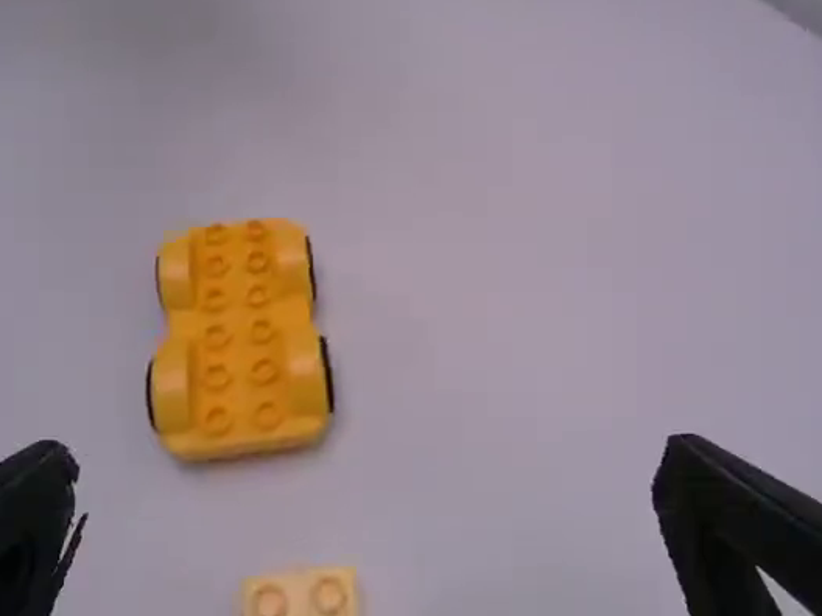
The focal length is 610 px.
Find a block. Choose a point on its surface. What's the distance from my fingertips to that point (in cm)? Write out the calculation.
Where the fingertips would meet: pixel (369, 473), depth ≈ 9.5 cm
Block: pixel (302, 593), depth ≈ 17.0 cm
Forward = object depth − fingertip depth = 17.0 − 9.5 = 7.5 cm
Right of the fingertips ≈ -1.8 cm
Down from the fingertips ≈ 6.1 cm
Total distance = √(forward² + right² + down²) = √(7.5² + (-1.8)² + 6.1²) = 9.8 cm
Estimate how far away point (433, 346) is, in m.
0.24
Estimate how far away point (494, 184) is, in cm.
29.9
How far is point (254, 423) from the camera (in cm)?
19.8
